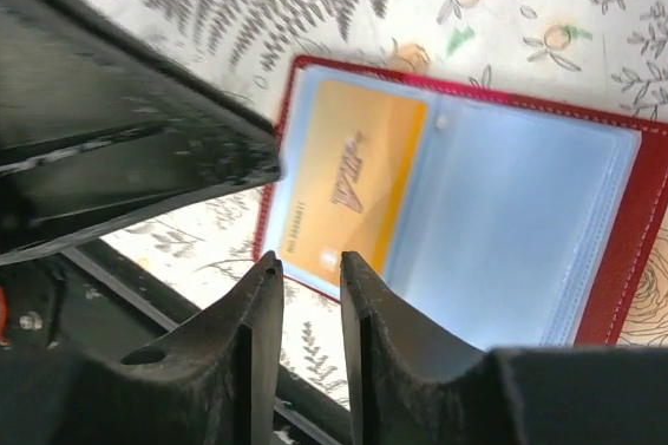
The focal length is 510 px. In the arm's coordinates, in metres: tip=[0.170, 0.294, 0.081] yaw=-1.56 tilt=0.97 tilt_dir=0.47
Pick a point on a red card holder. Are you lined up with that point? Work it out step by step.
Red card holder: at (665, 138)
Where the gripper would land if lowered vertically: (407, 239)
Error right in the picture ≈ 0.086 m
Error up in the picture ≈ 0.037 m
Picture right, in the arm's axes = (cos(yaw), sin(yaw)) = (cos(-1.56), sin(-1.56)) = (0.011, -1.000)
Picture up, in the arm's axes = (-sin(yaw), cos(yaw)) = (1.000, 0.011)
Move = error right × picture right + error up × picture up = 0.086 × (0.011, -1.000) + 0.037 × (1.000, 0.011) = (0.038, -0.086) m
New position = tip + move = (0.170, 0.294) + (0.038, -0.086) = (0.208, 0.208) m
Length of the move = √(0.038² + (-0.086)²) = 0.094 m
Lined up (within 0.02 m)? 0.094 ≥ 0.02, so no
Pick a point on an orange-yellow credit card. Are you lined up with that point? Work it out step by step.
Orange-yellow credit card: at (366, 123)
Where the gripper would land if lowered vertically: (407, 239)
Error right in the picture ≈ -0.019 m
Error up in the picture ≈ 0.048 m
Picture right, in the arm's axes = (cos(yaw), sin(yaw)) = (cos(-1.56), sin(-1.56)) = (0.011, -1.000)
Picture up, in the arm's axes = (-sin(yaw), cos(yaw)) = (1.000, 0.011)
Move = error right × picture right + error up × picture up = -0.019 × (0.011, -1.000) + 0.048 × (1.000, 0.011) = (0.048, 0.020) m
New position = tip + move = (0.170, 0.294) + (0.048, 0.020) = (0.218, 0.314) m
Length of the move = √(0.048² + 0.020²) = 0.052 m
Lined up (within 0.02 m)? 0.052 ≥ 0.02, so no
